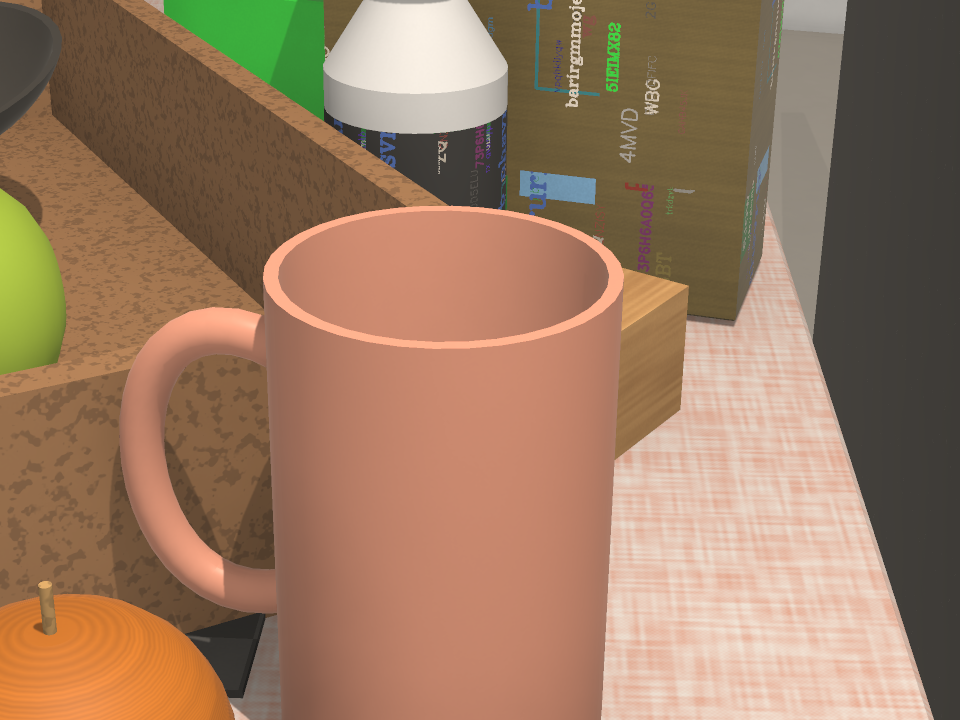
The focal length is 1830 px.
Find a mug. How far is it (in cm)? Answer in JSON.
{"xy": [416, 463], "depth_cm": 34.8}
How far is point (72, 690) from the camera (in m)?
0.325
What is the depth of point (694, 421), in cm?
54.5
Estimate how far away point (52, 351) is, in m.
0.508
